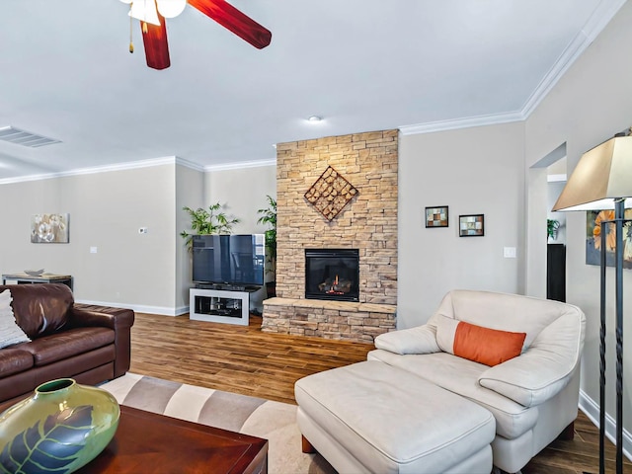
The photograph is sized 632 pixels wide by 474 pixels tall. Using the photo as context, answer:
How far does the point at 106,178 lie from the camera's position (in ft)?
19.5

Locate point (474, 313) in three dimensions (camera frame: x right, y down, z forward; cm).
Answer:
(112, 54, 235)

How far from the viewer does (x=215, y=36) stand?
7.38 ft

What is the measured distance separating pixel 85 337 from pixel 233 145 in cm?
306

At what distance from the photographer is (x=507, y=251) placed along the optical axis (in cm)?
367

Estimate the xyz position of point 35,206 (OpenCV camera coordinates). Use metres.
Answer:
(-5.64, -0.61, 6.69)

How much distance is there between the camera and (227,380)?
2.84 metres

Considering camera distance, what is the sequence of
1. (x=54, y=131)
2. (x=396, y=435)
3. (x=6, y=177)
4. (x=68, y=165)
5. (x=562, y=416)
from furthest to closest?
(x=6, y=177)
(x=68, y=165)
(x=54, y=131)
(x=562, y=416)
(x=396, y=435)

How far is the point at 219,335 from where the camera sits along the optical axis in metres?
4.27

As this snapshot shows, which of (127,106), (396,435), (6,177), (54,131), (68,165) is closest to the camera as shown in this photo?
(396,435)

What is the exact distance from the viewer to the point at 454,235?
12.7ft

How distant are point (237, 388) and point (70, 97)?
3093 millimetres

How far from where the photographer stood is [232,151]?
507 cm

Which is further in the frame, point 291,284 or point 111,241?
point 111,241

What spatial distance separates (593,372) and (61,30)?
4.24m

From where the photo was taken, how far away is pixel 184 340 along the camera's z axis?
4.05 meters

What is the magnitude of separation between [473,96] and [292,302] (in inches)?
121

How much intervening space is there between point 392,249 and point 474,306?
5.82 ft

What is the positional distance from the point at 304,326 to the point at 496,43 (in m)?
3.42

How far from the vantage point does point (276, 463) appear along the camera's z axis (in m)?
1.76

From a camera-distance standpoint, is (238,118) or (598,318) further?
(238,118)

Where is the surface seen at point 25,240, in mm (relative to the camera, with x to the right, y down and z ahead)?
(-5948, 71, 6812)

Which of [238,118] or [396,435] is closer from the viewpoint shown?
[396,435]
